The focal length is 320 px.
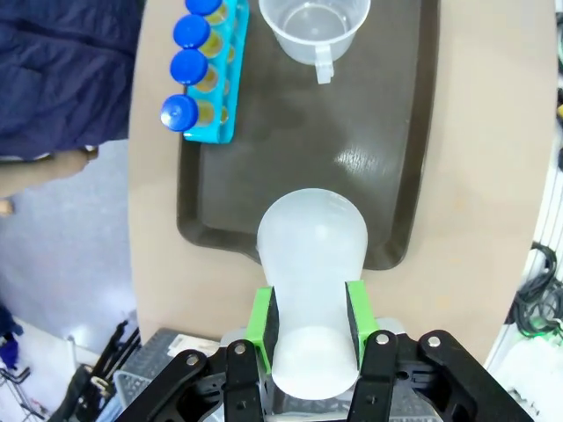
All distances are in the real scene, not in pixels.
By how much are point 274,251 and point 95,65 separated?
0.404 meters

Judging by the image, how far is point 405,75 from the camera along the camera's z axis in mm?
337

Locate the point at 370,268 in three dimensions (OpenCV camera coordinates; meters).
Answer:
(0.108, 0.065, 0.382)

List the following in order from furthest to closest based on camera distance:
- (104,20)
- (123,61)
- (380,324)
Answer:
(123,61) > (104,20) > (380,324)

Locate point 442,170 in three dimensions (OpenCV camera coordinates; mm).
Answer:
(201, -58, 367)

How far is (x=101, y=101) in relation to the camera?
1.386 ft

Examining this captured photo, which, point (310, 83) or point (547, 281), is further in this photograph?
point (547, 281)

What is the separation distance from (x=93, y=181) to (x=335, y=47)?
5.026 feet

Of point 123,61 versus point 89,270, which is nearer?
point 123,61

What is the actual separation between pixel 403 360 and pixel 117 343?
1.767 m

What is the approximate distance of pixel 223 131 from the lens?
1.156ft

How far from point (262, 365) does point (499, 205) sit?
407 millimetres

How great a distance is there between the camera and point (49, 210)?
149.1 centimetres

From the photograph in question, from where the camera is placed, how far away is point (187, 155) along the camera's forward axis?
0.368m

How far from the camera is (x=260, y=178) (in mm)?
387

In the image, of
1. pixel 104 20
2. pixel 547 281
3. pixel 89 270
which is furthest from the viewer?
pixel 89 270

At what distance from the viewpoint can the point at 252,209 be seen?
0.400 m

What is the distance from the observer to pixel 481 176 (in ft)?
1.191

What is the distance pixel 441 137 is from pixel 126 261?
1.565m

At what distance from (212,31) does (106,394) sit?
119.0cm

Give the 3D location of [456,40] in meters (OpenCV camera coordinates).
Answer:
(0.220, -0.222, 0.320)

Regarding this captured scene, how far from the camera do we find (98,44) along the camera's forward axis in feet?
1.211

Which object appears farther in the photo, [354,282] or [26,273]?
[26,273]
